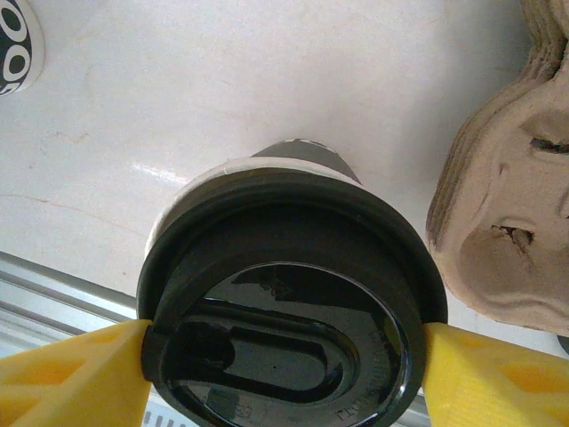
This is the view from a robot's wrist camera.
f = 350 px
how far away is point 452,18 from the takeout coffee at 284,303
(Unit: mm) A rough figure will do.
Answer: 169 mm
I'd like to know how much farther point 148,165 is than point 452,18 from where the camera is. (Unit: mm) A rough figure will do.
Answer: 47 mm
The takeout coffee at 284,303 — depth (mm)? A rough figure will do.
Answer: 82 mm
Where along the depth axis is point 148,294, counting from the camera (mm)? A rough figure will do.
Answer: 97 mm
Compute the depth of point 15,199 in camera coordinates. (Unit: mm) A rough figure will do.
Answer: 239 mm
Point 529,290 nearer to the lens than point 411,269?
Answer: No
